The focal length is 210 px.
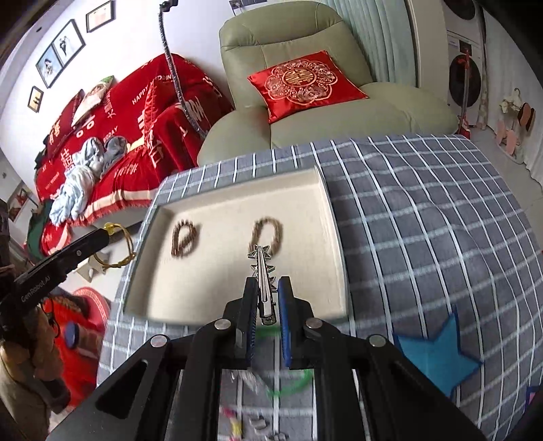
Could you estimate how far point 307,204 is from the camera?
11.29 inches

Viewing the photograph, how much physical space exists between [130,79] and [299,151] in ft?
4.920

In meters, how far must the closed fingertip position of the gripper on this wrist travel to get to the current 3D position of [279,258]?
0.121

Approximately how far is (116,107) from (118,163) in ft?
1.621

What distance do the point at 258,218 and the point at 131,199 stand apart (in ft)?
3.119

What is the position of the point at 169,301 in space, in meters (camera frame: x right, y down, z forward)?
(-0.134, 0.097, 0.258)

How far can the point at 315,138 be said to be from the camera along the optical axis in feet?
1.834

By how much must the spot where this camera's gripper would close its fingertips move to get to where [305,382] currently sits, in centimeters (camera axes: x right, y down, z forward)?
(3.7, 10.9, 3.2)

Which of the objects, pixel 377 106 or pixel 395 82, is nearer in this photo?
pixel 377 106

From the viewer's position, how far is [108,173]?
99.4cm

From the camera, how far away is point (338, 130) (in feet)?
1.791

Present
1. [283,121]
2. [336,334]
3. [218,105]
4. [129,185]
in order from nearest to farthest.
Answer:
1. [336,334]
2. [283,121]
3. [129,185]
4. [218,105]

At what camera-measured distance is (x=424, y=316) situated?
15.7 cm

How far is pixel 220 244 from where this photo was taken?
0.289m

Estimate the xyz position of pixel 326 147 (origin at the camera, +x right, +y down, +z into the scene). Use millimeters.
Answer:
(113, -157, 355)

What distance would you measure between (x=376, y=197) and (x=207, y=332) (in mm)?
274

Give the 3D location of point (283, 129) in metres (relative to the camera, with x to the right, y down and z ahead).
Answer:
(0.060, -0.347, 0.647)

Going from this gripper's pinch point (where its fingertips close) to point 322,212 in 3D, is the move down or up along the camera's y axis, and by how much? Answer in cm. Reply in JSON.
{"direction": "up", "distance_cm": 6.3}

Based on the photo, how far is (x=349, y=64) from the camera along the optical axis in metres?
0.758

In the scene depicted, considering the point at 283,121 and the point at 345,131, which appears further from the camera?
the point at 283,121

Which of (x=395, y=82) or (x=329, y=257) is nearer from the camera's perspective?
(x=329, y=257)

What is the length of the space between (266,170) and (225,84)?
1317mm

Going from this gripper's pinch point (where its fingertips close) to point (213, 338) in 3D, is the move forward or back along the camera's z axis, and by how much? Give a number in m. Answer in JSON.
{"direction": "back", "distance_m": 0.064}

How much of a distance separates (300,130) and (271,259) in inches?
20.31

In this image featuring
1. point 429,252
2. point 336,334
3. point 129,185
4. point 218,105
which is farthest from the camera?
point 218,105

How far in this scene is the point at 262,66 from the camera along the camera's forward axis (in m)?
0.810

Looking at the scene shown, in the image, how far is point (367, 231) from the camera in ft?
0.777
